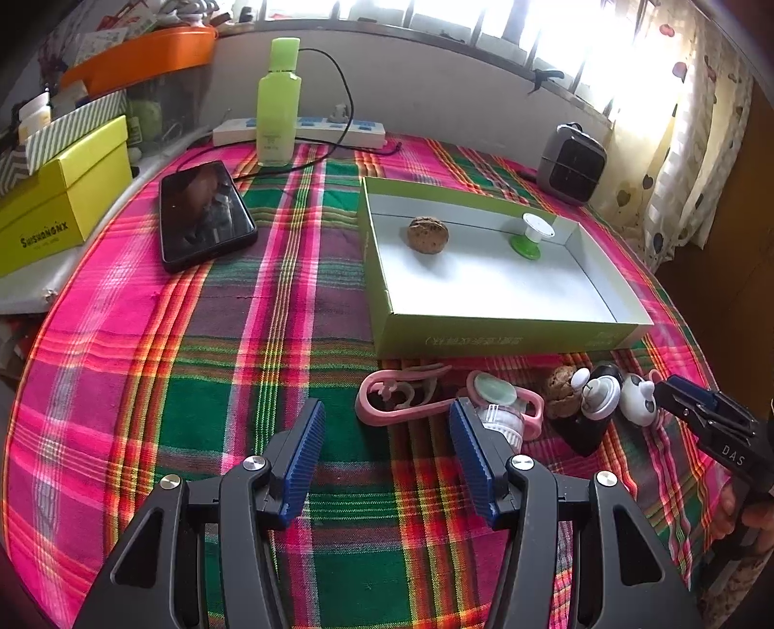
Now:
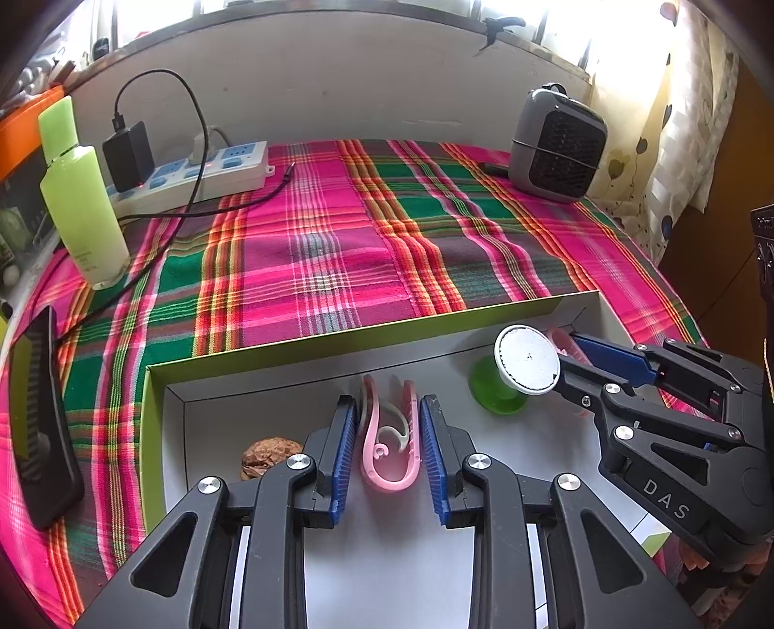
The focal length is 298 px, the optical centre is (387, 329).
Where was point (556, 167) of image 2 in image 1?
[568, 177]
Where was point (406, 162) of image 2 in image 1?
[469, 159]
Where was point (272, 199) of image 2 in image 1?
[391, 155]
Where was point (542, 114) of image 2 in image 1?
[561, 141]
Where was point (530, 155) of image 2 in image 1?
[551, 167]
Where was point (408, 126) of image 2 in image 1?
[468, 140]
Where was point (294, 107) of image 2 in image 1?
[392, 108]
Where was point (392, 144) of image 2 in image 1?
[459, 148]
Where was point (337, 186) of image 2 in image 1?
[430, 160]
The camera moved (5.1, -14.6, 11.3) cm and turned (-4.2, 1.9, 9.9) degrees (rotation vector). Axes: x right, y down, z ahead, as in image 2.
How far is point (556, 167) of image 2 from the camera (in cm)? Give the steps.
Match in image 1: (568, 177)
Lens distortion: too large to triangulate
Depth by eye: about 25.7 cm
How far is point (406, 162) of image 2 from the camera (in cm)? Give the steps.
Match in image 1: (469, 159)
Lens distortion: too large to triangulate
Depth by eye: about 29.8 cm
